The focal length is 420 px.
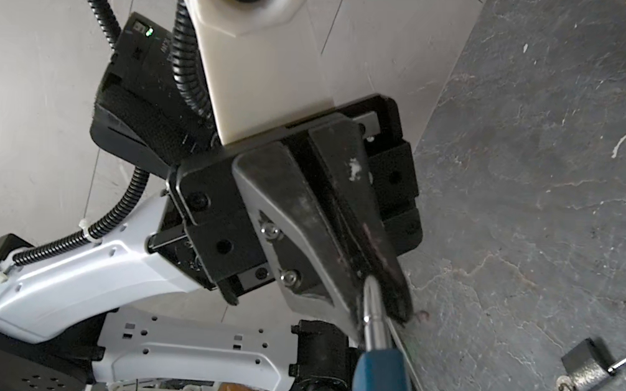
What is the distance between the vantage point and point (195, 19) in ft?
0.502

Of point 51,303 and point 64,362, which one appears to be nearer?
point 51,303

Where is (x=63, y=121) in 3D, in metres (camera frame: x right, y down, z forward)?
(-0.339, -0.091, 0.679)

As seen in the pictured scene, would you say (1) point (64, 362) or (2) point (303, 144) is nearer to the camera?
(2) point (303, 144)

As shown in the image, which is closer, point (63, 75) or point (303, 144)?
point (303, 144)

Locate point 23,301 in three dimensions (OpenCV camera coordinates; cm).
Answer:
(-22.3, 8.2, 37.3)

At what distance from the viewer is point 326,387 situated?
1.581 ft

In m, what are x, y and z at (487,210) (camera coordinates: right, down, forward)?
(0.203, 0.016, 0.458)

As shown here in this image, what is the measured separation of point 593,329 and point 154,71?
0.341m

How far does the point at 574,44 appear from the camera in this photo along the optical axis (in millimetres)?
411

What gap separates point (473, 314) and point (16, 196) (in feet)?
2.201

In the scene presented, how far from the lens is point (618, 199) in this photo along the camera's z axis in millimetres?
306

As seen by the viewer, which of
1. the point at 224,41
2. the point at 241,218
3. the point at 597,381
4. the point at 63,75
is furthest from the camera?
the point at 63,75

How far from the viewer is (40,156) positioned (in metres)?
0.692

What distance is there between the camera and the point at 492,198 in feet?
1.496

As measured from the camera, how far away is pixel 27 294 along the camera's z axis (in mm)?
368

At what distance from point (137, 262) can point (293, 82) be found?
0.213 meters

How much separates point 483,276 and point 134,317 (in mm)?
368

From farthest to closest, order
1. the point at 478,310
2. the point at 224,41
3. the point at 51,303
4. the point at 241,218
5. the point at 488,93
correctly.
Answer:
the point at 488,93, the point at 478,310, the point at 51,303, the point at 241,218, the point at 224,41

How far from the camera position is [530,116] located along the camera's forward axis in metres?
0.440

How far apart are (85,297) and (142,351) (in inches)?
4.08

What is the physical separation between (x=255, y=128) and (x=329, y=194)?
0.041 meters

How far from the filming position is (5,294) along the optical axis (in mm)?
375
